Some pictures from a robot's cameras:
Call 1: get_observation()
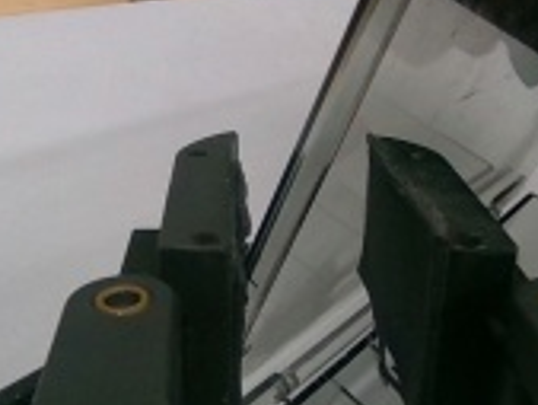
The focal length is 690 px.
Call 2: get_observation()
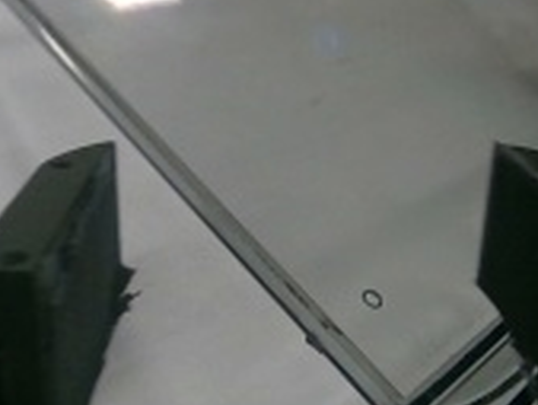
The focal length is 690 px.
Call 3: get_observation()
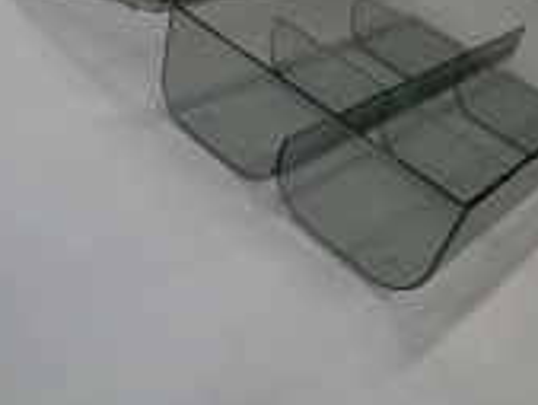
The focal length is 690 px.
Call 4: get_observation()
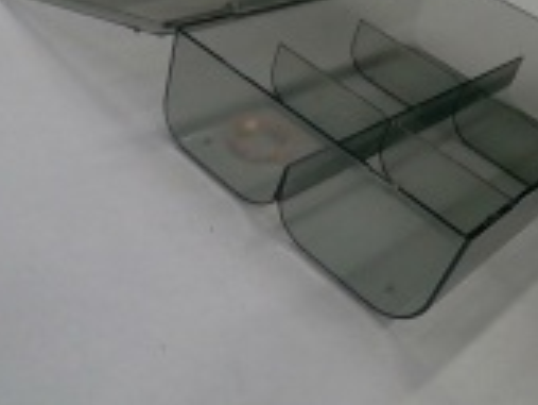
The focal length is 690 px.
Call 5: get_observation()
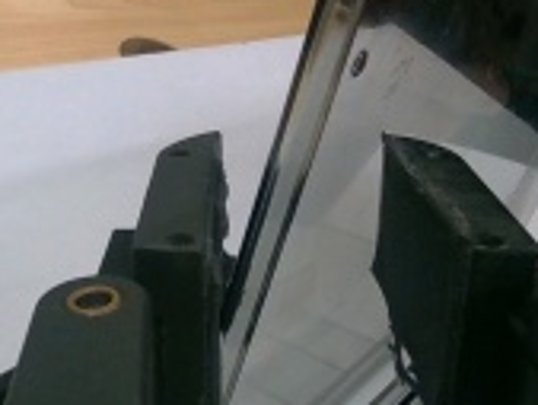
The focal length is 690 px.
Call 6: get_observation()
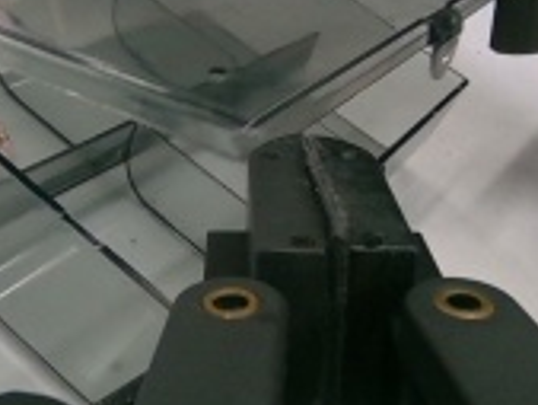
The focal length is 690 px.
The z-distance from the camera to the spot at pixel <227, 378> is 61 millimetres.
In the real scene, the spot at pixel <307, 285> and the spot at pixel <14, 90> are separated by 173 millimetres, point to point.
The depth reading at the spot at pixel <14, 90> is 222 millimetres.
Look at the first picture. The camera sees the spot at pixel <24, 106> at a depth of 263 millimetres.
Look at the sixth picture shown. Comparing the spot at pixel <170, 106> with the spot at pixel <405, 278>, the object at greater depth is the spot at pixel <170, 106>.
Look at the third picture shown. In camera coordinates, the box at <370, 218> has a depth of 214 millimetres.
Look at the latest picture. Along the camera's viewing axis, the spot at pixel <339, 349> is 80 millimetres out.
